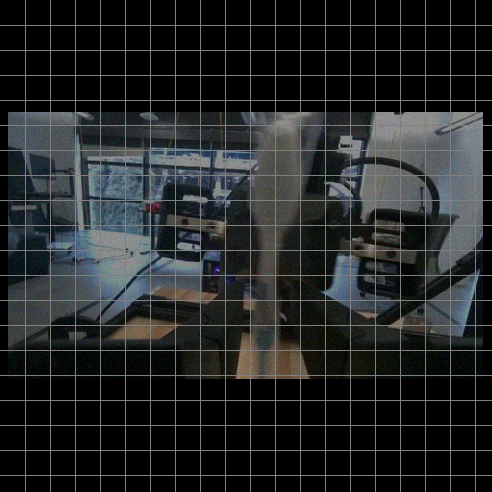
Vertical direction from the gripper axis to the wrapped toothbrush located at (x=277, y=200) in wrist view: Up
